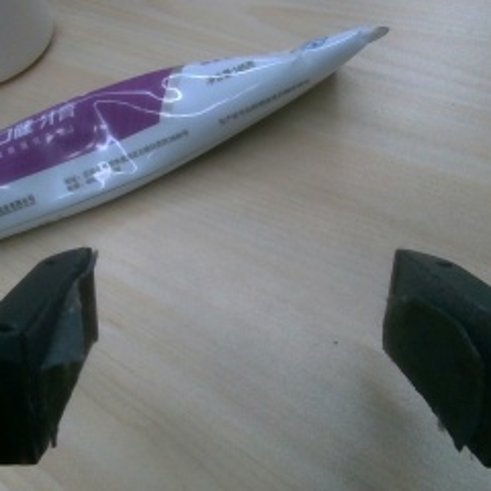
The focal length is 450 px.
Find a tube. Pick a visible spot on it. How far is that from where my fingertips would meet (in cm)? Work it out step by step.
Where the fingertips would meet: pixel (234, 271), depth: about 11.2 cm
Tube: pixel (74, 144), depth: about 15.1 cm
Ahead = object depth - fingertip depth = 15.1 - 11.2 = 3.9 cm
Right of the fingertips: about -5.1 cm
Down from the fingertips: about -4.1 cm
Straight-line distance = sqrt(ahead^2 + right^2 + down^2) = sqrt(3.9^2 + (-5.1)^2 + (-4.1)^2) = 7.6 cm
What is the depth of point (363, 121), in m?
0.163
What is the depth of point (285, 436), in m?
0.114
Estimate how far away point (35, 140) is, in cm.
15.0
